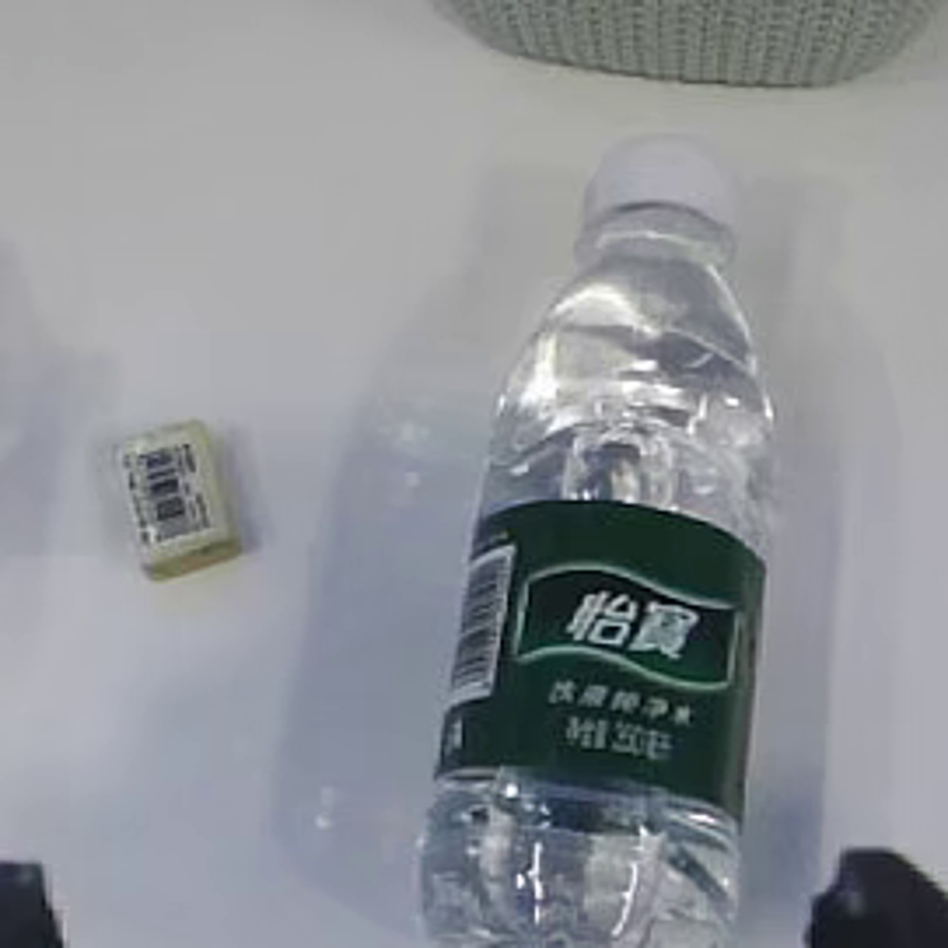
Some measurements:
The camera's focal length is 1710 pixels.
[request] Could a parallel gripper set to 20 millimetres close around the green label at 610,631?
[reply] no
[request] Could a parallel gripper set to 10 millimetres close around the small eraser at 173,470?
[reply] no
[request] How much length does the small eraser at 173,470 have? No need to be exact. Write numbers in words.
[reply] thirty-four millimetres
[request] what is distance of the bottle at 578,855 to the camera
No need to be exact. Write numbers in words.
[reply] three hundred four millimetres
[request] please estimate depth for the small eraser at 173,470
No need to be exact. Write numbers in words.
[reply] three hundred eighty-eight millimetres
